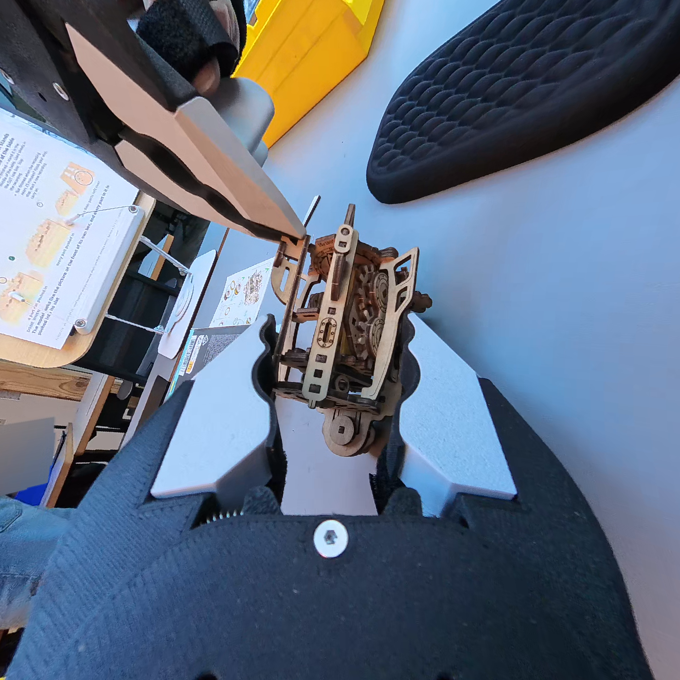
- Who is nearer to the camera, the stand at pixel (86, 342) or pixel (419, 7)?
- Pixel (419, 7)
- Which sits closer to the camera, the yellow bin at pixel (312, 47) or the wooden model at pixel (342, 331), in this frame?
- The wooden model
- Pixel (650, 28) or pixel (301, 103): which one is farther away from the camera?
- Pixel (301, 103)
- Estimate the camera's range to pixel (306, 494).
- ~19.2 centimetres
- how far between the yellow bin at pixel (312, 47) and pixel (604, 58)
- ~35.7 centimetres
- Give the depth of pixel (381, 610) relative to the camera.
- ~4.2 centimetres
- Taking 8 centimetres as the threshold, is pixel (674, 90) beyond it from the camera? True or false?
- True
